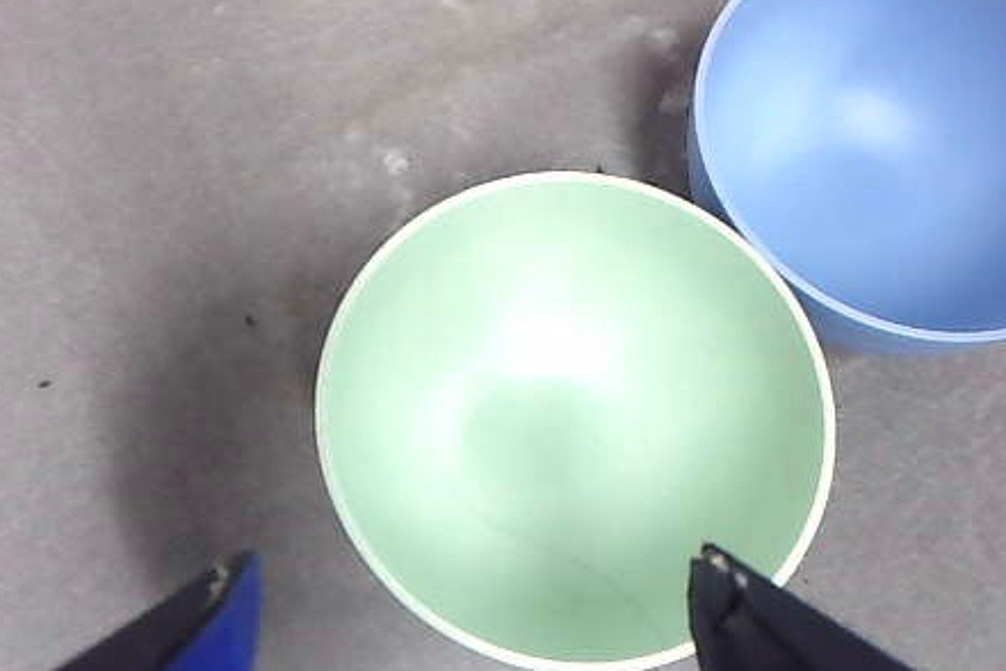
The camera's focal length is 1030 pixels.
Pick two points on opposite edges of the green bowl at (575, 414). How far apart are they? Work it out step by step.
True size: about 15.0 cm
Edges: (373, 577), (769, 268)
Apparent size = sqrt((769 - 373)^2 + (577 - 268)^2) = 502 px
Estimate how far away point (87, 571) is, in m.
0.353
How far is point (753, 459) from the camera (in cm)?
32.2
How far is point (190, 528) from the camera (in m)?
0.360
